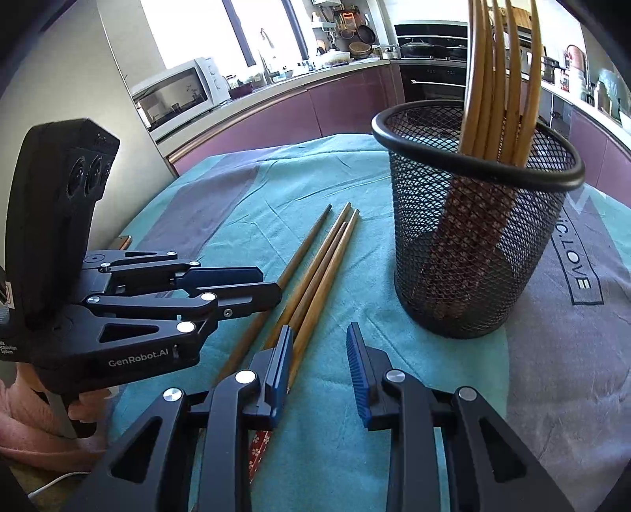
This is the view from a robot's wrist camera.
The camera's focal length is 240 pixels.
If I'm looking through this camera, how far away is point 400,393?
6.6 cm
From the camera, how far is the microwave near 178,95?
58.4 cm
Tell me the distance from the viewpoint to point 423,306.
11.0 cm
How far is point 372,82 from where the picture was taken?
137.5 cm
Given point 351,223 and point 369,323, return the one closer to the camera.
Point 369,323
